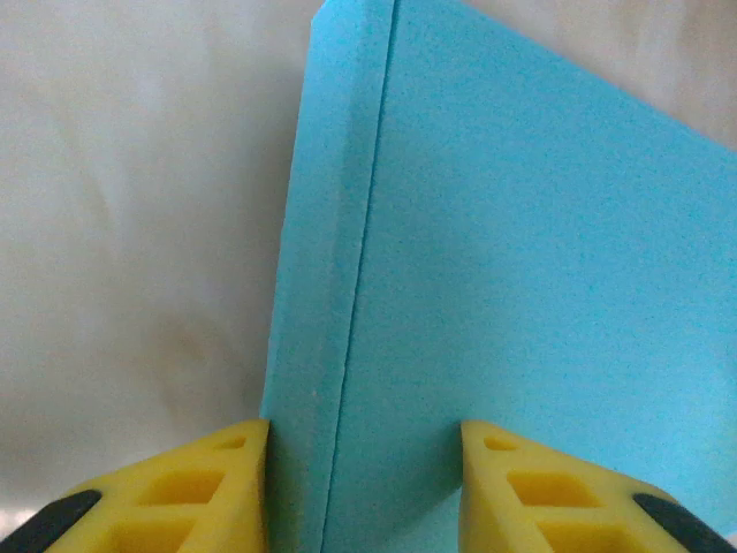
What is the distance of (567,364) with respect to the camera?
0.108 metres

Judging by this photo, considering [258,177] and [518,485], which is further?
[258,177]

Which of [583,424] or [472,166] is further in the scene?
[583,424]

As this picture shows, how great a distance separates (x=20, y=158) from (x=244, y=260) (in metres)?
0.048

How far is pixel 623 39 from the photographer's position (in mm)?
173

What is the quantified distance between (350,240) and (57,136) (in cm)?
6.5

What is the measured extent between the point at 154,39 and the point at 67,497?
0.289ft

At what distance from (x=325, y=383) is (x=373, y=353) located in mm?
10

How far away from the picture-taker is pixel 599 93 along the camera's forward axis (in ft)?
0.336

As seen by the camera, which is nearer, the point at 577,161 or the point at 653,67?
the point at 577,161

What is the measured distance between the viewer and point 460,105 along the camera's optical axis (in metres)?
0.082

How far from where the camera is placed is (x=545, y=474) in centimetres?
7.1

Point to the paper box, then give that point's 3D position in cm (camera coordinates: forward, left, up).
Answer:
(518, 254), at (9.5, -3.3, 0.6)

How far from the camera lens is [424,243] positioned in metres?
0.082

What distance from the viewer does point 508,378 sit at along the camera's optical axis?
9.8 cm

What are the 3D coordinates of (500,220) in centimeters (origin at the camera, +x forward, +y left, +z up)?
(9.1, -2.8, 1.2)

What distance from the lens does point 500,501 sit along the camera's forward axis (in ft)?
0.204

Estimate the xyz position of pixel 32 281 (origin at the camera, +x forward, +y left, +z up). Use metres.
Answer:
(0.090, 0.066, 0.000)
